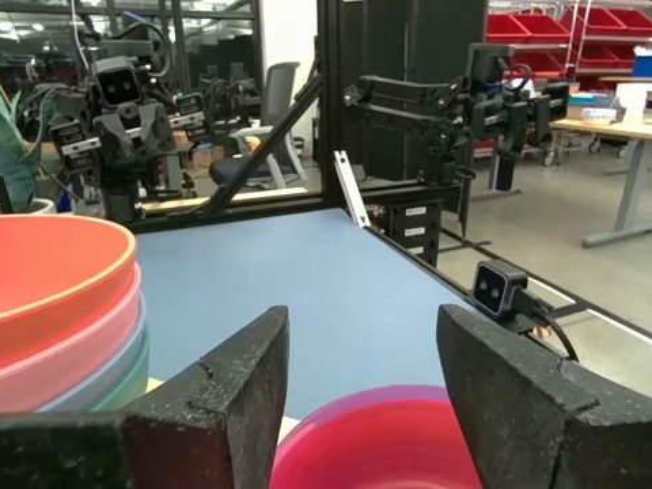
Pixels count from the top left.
<question>Compute the depth of the spot at 280,44 in camera coordinates.
a. 247 centimeters b. 351 centimeters</question>
<answer>b</answer>
<question>Compute the depth of the spot at 640,296 in camera coordinates.
a. 314 centimeters b. 220 centimeters</question>
<answer>b</answer>
<question>Compute the depth of the spot at 84,383 in camera coordinates.
a. 28 centimeters b. 17 centimeters c. 78 centimeters d. 47 centimeters</question>
<answer>b</answer>
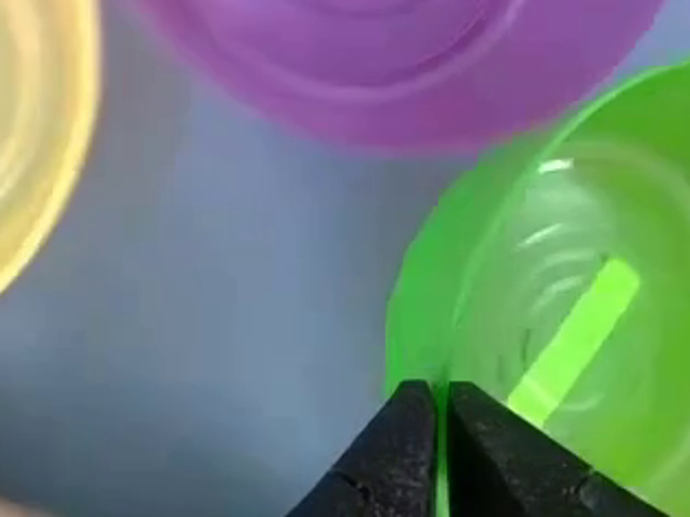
<question>Compute the depth of the spot at 342,99 in camera coordinates.
a. 31 centimeters b. 22 centimeters c. 15 centimeters</question>
<answer>c</answer>
<question>Compute the depth of the spot at 518,515 in camera coordinates.
a. 3 centimeters b. 7 centimeters</question>
<answer>b</answer>
<question>Compute the depth of the spot at 215,476 in camera coordinates.
a. 7 centimeters b. 11 centimeters c. 15 centimeters d. 22 centimeters</question>
<answer>c</answer>
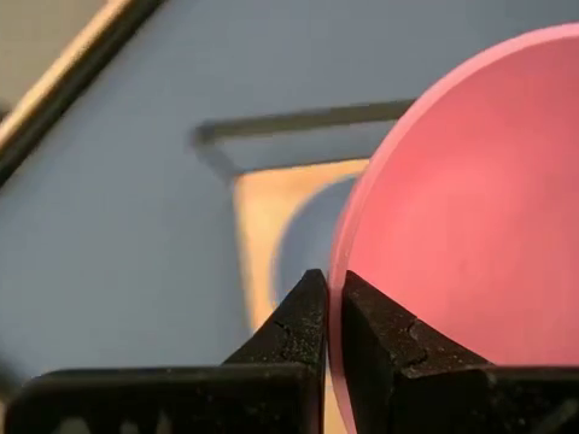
<question>Compute the depth of the spot at 364,132 in camera coordinates.
a. 24 centimeters b. 39 centimeters</question>
<answer>b</answer>
<question>Compute the depth of the spot at 139,291 in camera coordinates.
a. 38 centimeters b. 12 centimeters c. 68 centimeters d. 21 centimeters</question>
<answer>a</answer>
<question>Compute the depth of the spot at 514,71 in camera coordinates.
a. 28 centimeters b. 7 centimeters c. 17 centimeters d. 11 centimeters</question>
<answer>d</answer>
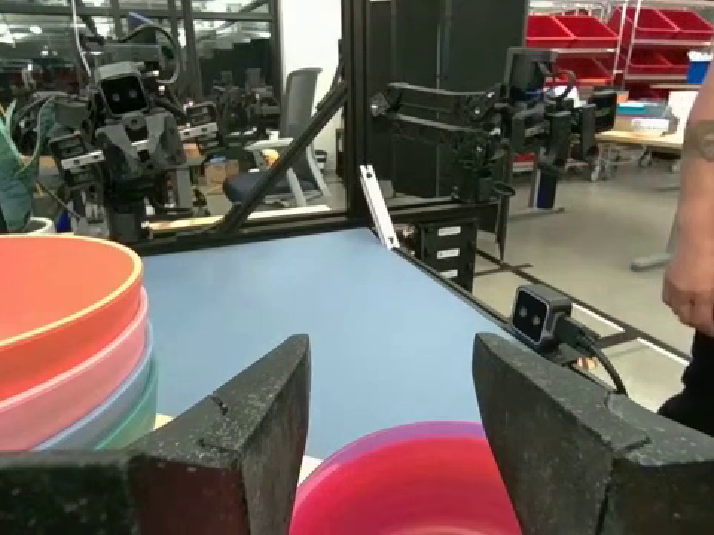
<question>Compute the depth of the spot at 165,135 in camera coordinates.
a. 152 centimeters b. 54 centimeters c. 91 centimeters</question>
<answer>b</answer>
<question>Compute the depth of the spot at 75,211 in camera coordinates.
a. 111 centimeters b. 65 centimeters</question>
<answer>b</answer>
<question>Compute the depth of the spot at 484,69 in camera coordinates.
a. 538 centimeters b. 324 centimeters</question>
<answer>b</answer>
